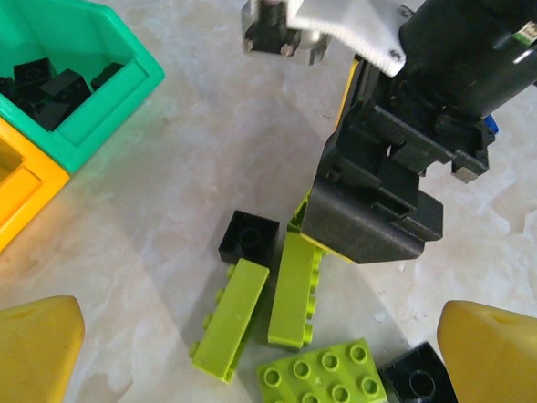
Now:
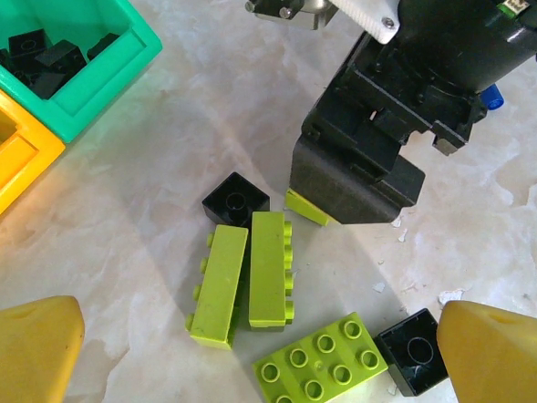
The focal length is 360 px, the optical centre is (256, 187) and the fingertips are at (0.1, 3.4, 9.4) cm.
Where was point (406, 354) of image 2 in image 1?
[407, 386]
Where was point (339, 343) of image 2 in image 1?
[343, 364]
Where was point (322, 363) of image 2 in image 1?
[323, 380]
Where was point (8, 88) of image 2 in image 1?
[15, 123]
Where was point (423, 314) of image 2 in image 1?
[424, 348]
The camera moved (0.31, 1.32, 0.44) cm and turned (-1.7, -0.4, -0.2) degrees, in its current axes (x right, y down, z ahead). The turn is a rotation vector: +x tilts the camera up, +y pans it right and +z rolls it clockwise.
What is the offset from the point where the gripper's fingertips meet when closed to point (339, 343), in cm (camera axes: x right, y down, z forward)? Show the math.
In image 1: (343, 364)
Lens distortion: small
Corrected for the turn = (343, 364) rotated by (1.7, 0.4, 0.2) degrees = (344, 352)
Disparity in y = 352 - 343 = 9 px, too small to triangulate
Depth by eye ≈ 18.8 cm
Right of the camera = (x - centre x) · depth / focal length = (339 - 256) · 18.8 / 360 = 4.3 cm
Down from the camera = (y - centre y) · depth / focal length = (343 - 187) · 18.8 / 360 = 8.1 cm
Offset = (right, down, depth) - fingertips = (4.3, 8.1, 18.8) - (0.1, 3.4, 9.4) = (4.2, 4.7, 9.4) cm
Would the fingertips close on that exact spot? no
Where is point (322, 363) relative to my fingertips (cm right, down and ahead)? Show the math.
In image 1: (323, 380)
Lens distortion: small
Corrected for the turn = (323, 380) rotated by (1.7, 0.4, 0.2) degrees = (324, 367)
Disparity in y = 367 - 363 = 4 px, too small to triangulate
Depth by eye ≈ 18.4 cm
Right of the camera = (x - centre x) · depth / focal length = (322 - 256) · 18.4 / 360 = 3.4 cm
Down from the camera = (y - centre y) · depth / focal length = (363 - 187) · 18.4 / 360 = 9.0 cm
Offset = (right, down, depth) - fingertips = (3.4, 9.0, 18.4) - (0.1, 3.4, 9.4) = (3.3, 5.6, 9.0) cm
Would the fingertips close on that exact spot? no
